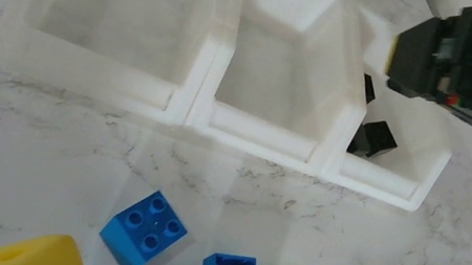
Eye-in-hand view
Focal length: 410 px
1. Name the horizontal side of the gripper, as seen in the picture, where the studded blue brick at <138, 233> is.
Left.
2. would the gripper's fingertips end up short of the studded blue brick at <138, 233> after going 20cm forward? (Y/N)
N.
